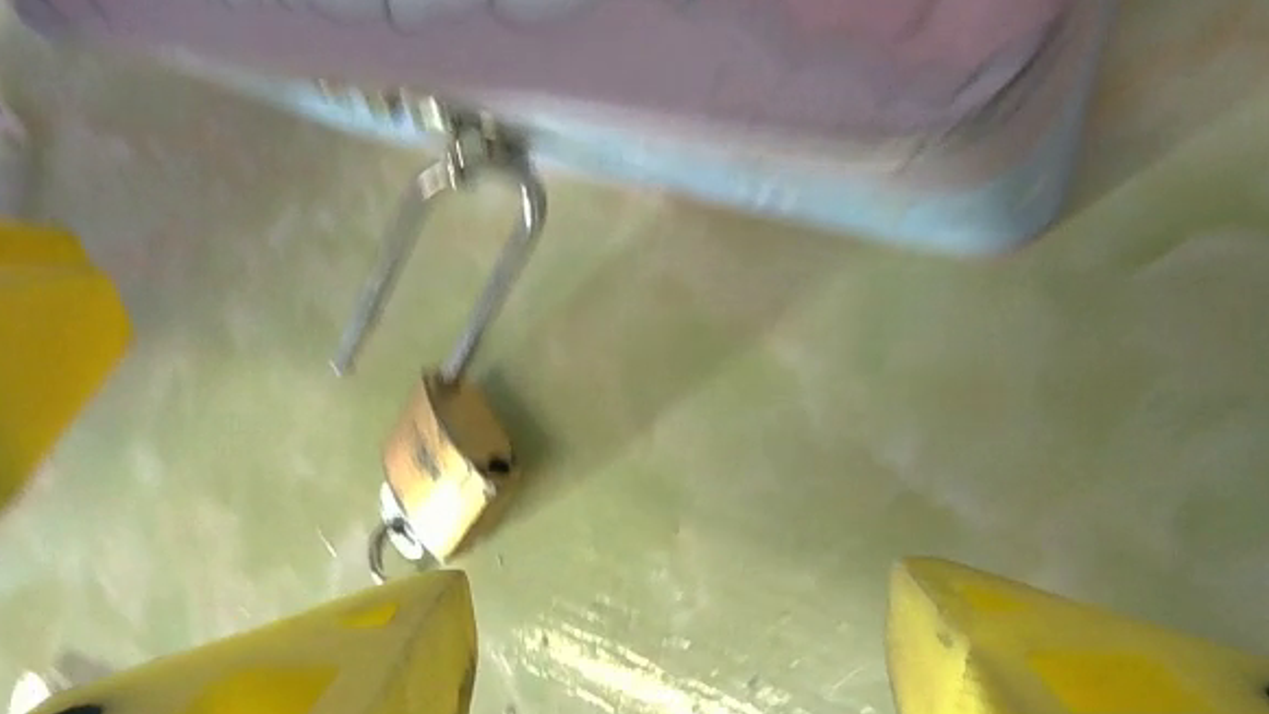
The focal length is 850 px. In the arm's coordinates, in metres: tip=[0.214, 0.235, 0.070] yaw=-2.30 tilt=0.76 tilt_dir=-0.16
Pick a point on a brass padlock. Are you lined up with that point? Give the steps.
Brass padlock: pixel (444, 457)
Going straight down, the gripper lands at: (840, 540)
Gap right in the picture ≈ -0.070 m
Gap up in the picture ≈ 0.015 m
Picture right, in the arm's axes = (cos(yaw), sin(yaw)) = (cos(-2.30), sin(-2.30)) = (-0.666, -0.746)
Picture up, in the arm's axes = (-sin(yaw), cos(yaw)) = (0.746, -0.666)
Move = gap right * picture right + gap up * picture up = -0.070 * (-0.666, -0.746) + 0.015 * (0.746, -0.666) = (0.058, 0.042) m
Goal = tip + move = (0.214, 0.235) + (0.058, 0.042) = (0.272, 0.277) m
Length of the move = sqrt(0.058^2 + 0.042^2) = 0.072 m
Lined up (within 0.02 m)? 0.072 >= 0.02, so no
